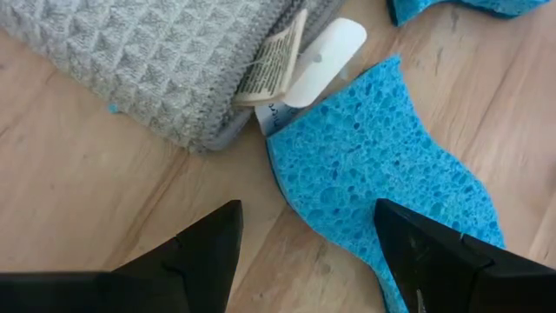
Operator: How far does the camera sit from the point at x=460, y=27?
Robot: 14.1 cm or so.
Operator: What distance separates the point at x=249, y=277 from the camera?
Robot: Approximately 11.5 cm.
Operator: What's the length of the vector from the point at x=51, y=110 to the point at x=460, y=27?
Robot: Best guess: 18.2 cm.
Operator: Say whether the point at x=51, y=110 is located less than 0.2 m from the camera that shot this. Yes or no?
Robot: Yes.
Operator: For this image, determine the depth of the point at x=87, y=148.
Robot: 9.7 cm, roughly.
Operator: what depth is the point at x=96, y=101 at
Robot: I'd say 9.7 cm.
